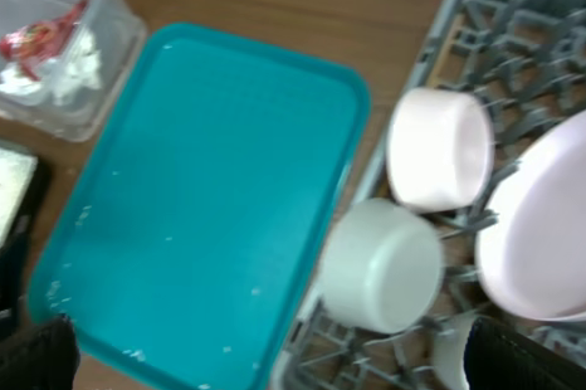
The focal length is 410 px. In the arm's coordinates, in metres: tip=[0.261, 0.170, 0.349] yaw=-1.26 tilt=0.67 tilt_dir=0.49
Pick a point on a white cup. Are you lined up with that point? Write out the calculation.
White cup: pixel (381, 266)
Going straight down, the gripper lands at: (312, 298)
Offset right in the image ≈ 0.054 m
Offset up in the image ≈ 0.025 m
Image right, in the arm's axes = (cos(yaw), sin(yaw)) = (cos(-1.26), sin(-1.26)) = (0.306, -0.952)
Image up, in the arm's axes = (-sin(yaw), cos(yaw)) = (0.952, 0.306)
Move = offset right · image right + offset up · image up = 0.054 · (0.306, -0.952) + 0.025 · (0.952, 0.306) = (0.040, -0.044) m
Goal = tip + move = (0.261, 0.170) + (0.040, -0.044) = (0.301, 0.126) m
Length of the move = √(0.040² + (-0.044)²) = 0.059 m
Lined up (within 0.02 m)? 0.059 ≥ 0.02, so no
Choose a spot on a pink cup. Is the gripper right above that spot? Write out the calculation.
Pink cup: pixel (439, 146)
Going straight down, the gripper lands at: (312, 298)
Offset right in the image ≈ 0.105 m
Offset up in the image ≈ 0.118 m
Image right, in the arm's axes = (cos(yaw), sin(yaw)) = (cos(-1.26), sin(-1.26)) = (0.306, -0.952)
Image up, in the arm's axes = (-sin(yaw), cos(yaw)) = (0.952, 0.306)
Move = offset right · image right + offset up · image up = 0.105 · (0.306, -0.952) + 0.118 · (0.952, 0.306) = (0.144, -0.064) m
Goal = tip + move = (0.261, 0.170) + (0.144, -0.064) = (0.405, 0.106) m
Length of the move = √(0.144² + (-0.064)²) = 0.158 m
Lined up (within 0.02 m)? 0.158 ≥ 0.02, so no
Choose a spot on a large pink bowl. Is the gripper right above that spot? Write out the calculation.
Large pink bowl: pixel (581, 209)
Going straight down, the gripper lands at: (312, 298)
Offset right in the image ≈ 0.224 m
Offset up in the image ≈ 0.072 m
Image right, in the arm's axes = (cos(yaw), sin(yaw)) = (cos(-1.26), sin(-1.26)) = (0.306, -0.952)
Image up, in the arm's axes = (-sin(yaw), cos(yaw)) = (0.952, 0.306)
Move = offset right · image right + offset up · image up = 0.224 · (0.306, -0.952) + 0.072 · (0.952, 0.306) = (0.137, -0.191) m
Goal = tip + move = (0.261, 0.170) + (0.137, -0.191) = (0.398, -0.021) m
Length of the move = √(0.137² + (-0.191)²) = 0.235 m
Lined up (within 0.02 m)? 0.235 ≥ 0.02, so no
